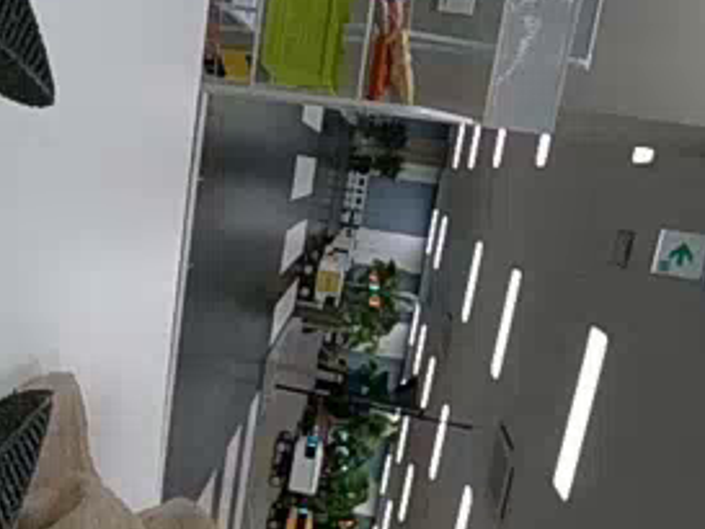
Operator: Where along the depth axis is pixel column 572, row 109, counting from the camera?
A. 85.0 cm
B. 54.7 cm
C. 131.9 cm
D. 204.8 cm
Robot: D
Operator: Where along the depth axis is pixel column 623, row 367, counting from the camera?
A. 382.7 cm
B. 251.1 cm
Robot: A
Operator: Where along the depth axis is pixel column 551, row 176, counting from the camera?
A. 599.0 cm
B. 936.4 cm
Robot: A
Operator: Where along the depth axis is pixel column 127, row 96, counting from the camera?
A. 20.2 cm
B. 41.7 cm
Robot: B
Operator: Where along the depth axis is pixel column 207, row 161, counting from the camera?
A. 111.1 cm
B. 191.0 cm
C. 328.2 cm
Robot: C
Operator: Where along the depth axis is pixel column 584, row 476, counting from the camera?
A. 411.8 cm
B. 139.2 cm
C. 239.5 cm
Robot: A
